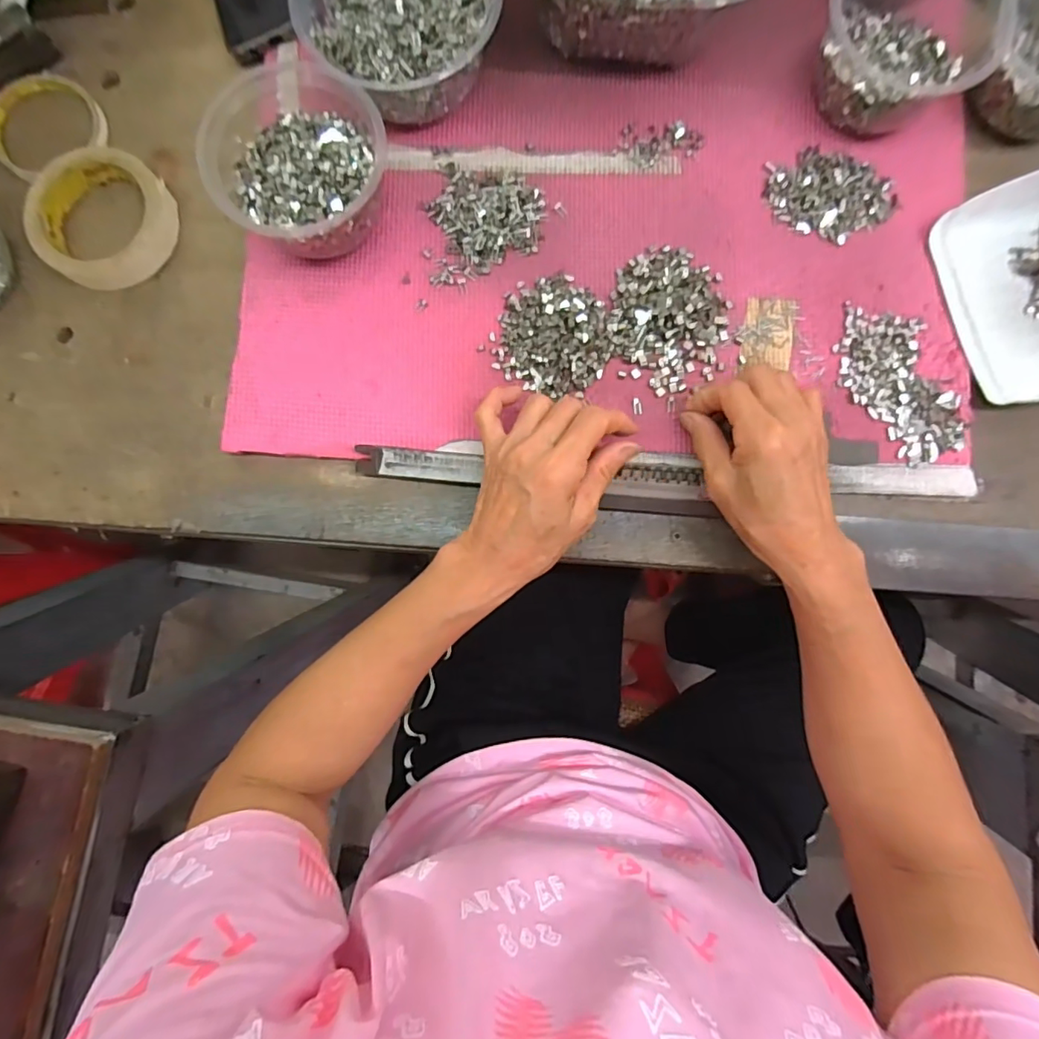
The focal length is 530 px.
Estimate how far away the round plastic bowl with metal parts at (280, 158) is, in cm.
36.3
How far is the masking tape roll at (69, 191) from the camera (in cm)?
38.8
